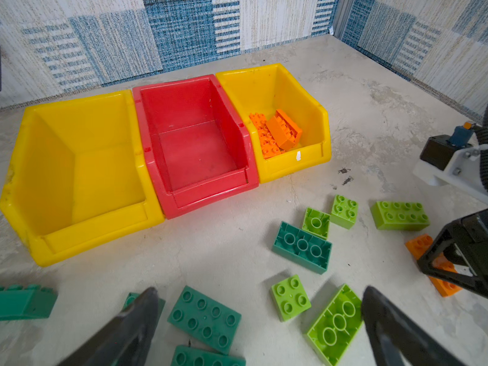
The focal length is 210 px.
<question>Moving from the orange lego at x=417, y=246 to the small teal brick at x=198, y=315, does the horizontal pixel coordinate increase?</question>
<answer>no</answer>
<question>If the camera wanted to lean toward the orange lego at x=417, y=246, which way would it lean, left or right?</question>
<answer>right</answer>
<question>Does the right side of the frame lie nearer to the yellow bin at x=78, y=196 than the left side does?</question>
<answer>no</answer>
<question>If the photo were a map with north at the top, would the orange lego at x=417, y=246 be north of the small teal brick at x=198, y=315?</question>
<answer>yes</answer>
